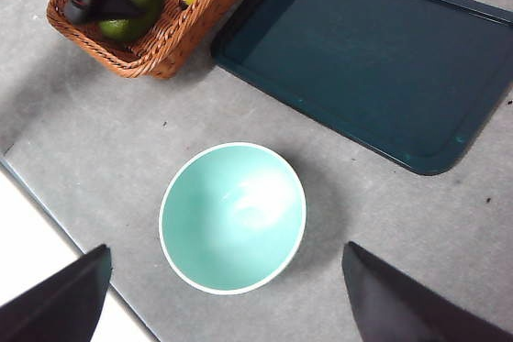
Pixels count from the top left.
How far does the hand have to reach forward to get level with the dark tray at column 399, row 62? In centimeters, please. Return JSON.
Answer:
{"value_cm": 27.3}
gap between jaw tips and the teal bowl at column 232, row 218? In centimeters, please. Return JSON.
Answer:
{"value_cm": 25.3}
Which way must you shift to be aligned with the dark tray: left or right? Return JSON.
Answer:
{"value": "right"}
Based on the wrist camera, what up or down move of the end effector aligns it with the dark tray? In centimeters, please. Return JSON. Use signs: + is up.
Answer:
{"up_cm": 1.7}
